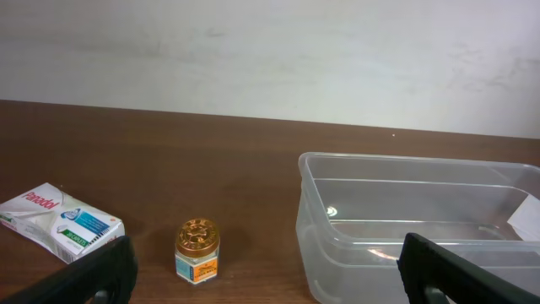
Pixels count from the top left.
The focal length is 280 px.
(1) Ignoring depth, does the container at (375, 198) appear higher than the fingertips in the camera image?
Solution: Yes.
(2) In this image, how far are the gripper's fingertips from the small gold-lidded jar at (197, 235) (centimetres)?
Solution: I estimate 17.2 centimetres.
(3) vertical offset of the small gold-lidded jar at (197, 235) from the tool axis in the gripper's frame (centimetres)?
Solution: It's 10.5 centimetres down.
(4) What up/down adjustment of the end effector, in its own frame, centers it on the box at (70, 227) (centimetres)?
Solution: The up/down offset of the box at (70, 227) from the tool axis, in the gripper frame, is 10.6 centimetres down.
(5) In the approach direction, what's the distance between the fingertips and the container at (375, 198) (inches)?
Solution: 8.6 inches.
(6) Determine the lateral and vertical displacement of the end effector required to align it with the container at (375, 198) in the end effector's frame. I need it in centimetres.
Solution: It's 13.4 centimetres to the right and 13.3 centimetres down in the gripper's frame.
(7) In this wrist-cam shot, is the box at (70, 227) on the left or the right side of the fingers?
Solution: Left, judging by the image.
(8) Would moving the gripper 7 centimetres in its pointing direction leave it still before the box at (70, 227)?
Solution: Yes.
